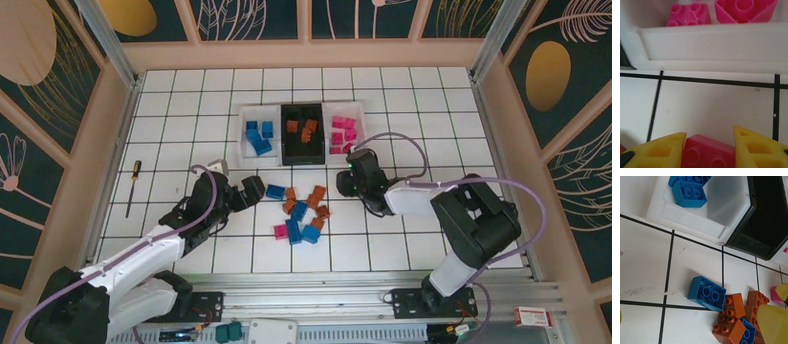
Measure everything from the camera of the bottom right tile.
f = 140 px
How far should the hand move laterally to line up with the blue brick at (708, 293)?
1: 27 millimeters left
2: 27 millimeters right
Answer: 2: 27 millimeters right
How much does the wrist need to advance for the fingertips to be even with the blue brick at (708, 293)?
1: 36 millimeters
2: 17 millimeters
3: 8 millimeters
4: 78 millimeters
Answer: 4: 78 millimeters
